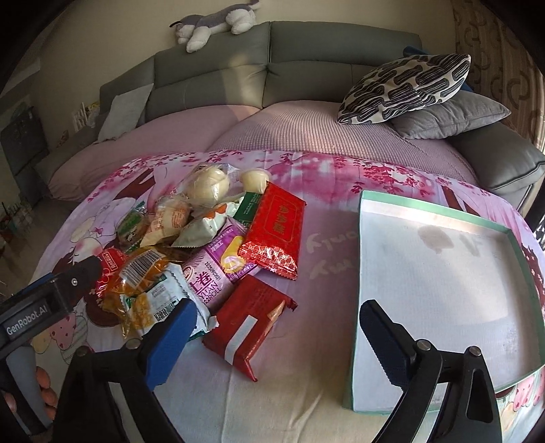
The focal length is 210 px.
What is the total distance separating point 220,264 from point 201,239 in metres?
0.031

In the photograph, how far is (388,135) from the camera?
41.1 centimetres

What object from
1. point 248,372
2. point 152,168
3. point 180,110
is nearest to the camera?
point 248,372

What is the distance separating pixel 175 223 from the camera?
0.218 m

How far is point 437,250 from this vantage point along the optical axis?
198 mm

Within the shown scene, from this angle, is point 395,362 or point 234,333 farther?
point 234,333

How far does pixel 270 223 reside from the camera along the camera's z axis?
21.2cm

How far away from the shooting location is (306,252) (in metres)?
0.217

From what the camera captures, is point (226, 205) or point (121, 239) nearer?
point (226, 205)

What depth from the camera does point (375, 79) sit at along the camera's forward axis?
0.384 meters

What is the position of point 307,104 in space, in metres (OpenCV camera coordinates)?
(0.116, -0.508, 0.657)

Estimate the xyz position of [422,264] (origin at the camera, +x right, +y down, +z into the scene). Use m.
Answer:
(0.161, 0.026, 0.189)

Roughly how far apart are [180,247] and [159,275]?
69 millimetres

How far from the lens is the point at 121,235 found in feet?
0.771

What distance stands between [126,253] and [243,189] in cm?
18.6

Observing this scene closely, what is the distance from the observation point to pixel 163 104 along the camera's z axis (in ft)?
2.852

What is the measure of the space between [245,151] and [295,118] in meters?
0.214

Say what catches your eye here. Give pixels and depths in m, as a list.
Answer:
- purple roll packet (218, 269): 0.173 m
- bright red flat packet (276, 228): 0.210 m
- cartoon-print cloth (326, 266): 0.204 m
